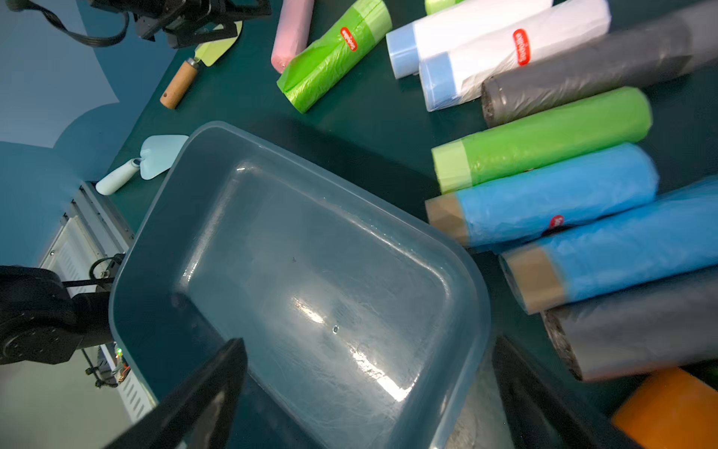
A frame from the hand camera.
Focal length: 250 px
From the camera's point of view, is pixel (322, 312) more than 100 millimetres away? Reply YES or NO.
YES
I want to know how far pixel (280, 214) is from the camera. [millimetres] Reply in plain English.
312 millimetres from the camera.
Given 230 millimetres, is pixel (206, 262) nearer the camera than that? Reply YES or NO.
NO
